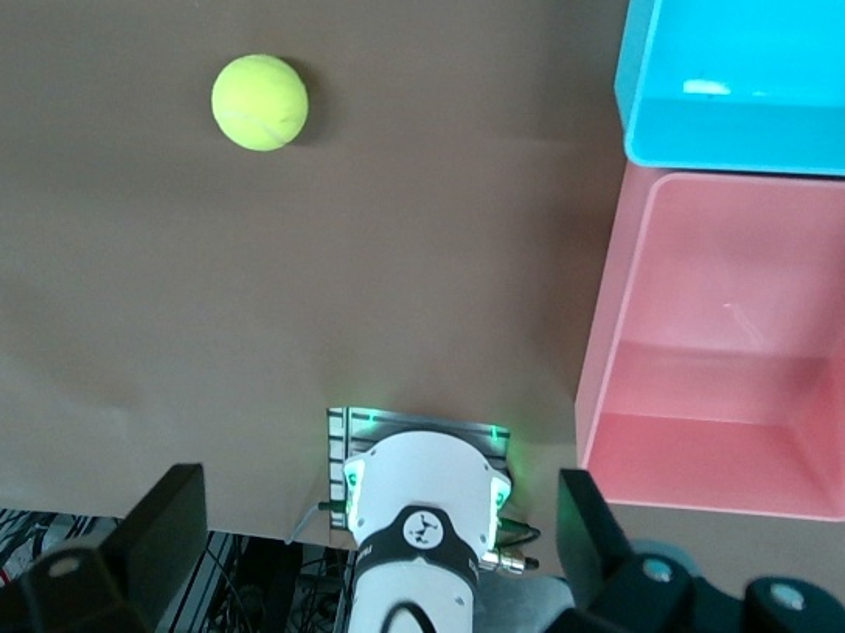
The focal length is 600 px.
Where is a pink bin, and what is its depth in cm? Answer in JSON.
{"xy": [752, 373], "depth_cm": 55.8}
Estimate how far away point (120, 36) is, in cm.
45.0
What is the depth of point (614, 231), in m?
0.48
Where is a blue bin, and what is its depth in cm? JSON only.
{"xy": [769, 59], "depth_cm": 42.2}
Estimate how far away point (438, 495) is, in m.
0.60
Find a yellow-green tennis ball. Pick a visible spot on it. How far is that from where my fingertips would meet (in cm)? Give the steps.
Where the fingertips would meet: pixel (386, 481), depth: about 16.4 cm
Yellow-green tennis ball: pixel (258, 93), depth: about 40.6 cm
Ahead = object depth - fingertip depth = 40.6 - 16.4 = 24.2 cm
Right of the fingertips: about -10.3 cm
Down from the fingertips: about -17.5 cm
Total distance = sqrt(ahead^2 + right^2 + down^2) = sqrt(24.2^2 + (-10.3)^2 + (-17.5)^2) = 31.6 cm
